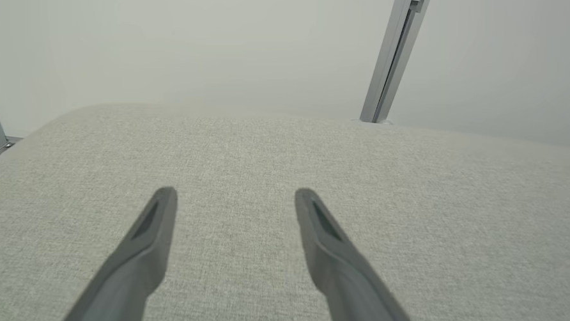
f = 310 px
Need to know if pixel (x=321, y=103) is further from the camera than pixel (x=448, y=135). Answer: Yes.
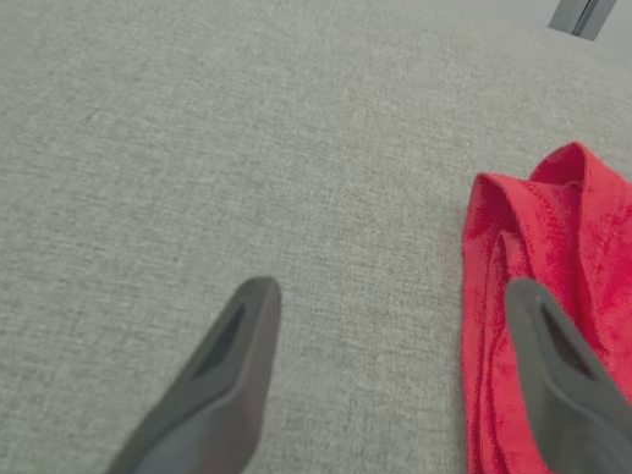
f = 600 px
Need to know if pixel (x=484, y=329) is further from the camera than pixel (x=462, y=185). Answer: No.
